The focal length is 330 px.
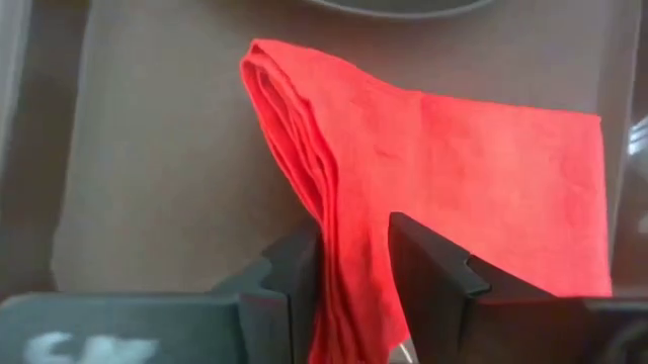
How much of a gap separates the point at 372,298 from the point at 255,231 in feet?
0.26

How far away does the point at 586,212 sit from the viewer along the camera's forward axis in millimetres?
176

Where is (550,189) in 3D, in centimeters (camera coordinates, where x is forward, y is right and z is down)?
(17.4, 12.1, 0.4)

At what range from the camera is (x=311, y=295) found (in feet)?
0.28

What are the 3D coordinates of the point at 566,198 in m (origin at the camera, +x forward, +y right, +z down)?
(0.175, 0.131, 0.009)

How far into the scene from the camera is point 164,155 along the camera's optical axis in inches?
6.12

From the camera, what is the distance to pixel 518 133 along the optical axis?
17.4cm

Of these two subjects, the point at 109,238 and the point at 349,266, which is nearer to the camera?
the point at 349,266

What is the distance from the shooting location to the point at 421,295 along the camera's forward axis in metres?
0.08

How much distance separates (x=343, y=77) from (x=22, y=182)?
13.7 cm

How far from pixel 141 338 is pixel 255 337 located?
1.5 centimetres

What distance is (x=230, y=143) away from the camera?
0.532ft

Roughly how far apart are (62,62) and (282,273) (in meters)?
0.15

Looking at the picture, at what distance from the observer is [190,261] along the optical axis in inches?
6.15

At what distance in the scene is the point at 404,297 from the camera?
91 millimetres

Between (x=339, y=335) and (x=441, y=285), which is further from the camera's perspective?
(x=339, y=335)

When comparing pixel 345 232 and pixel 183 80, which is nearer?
pixel 345 232

